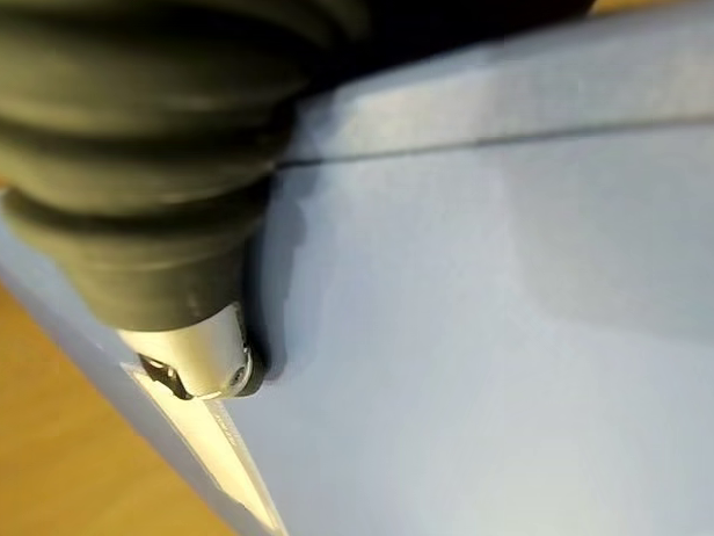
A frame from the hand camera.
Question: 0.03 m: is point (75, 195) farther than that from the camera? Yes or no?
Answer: yes

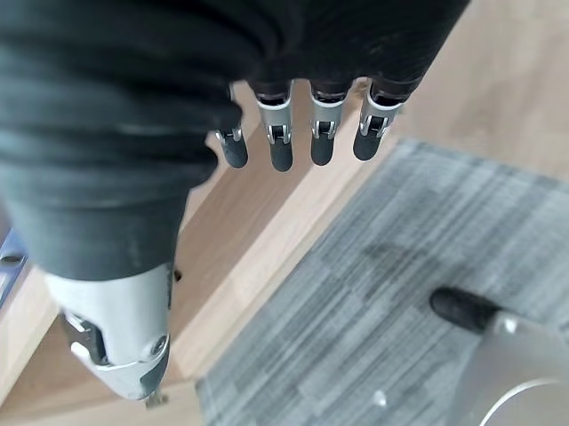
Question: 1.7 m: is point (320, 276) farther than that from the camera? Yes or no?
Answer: no

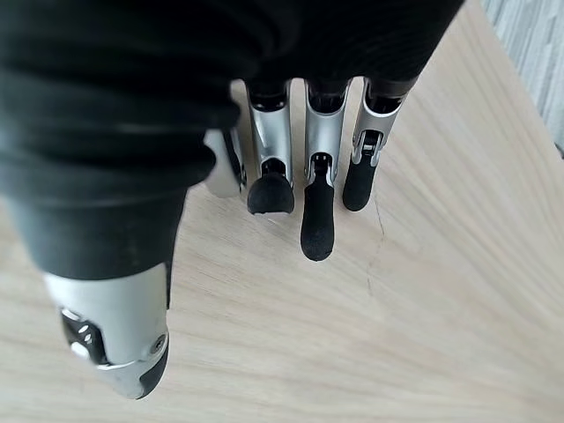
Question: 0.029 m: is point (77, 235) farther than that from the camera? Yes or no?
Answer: yes

